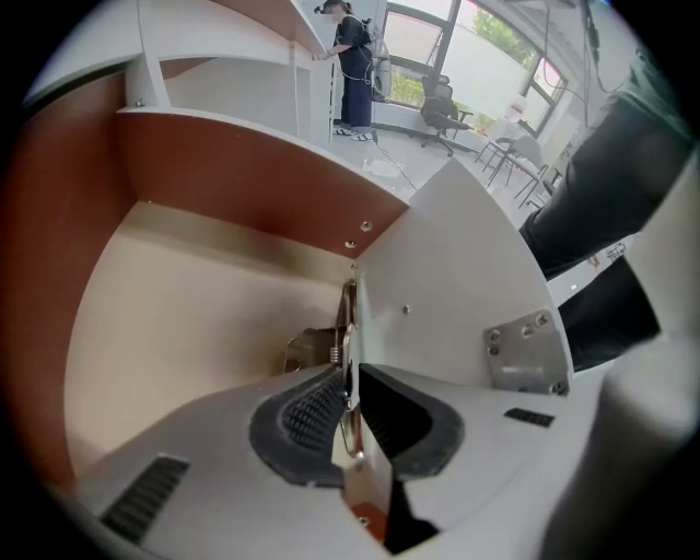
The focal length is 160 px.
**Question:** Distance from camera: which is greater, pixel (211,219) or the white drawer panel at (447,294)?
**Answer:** It's pixel (211,219).

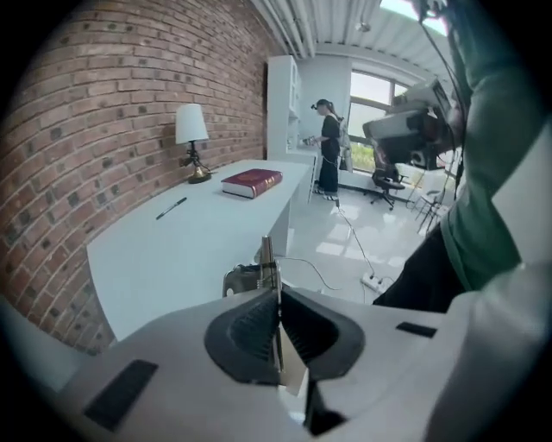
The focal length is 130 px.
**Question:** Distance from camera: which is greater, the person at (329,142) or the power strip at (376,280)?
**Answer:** It's the person.

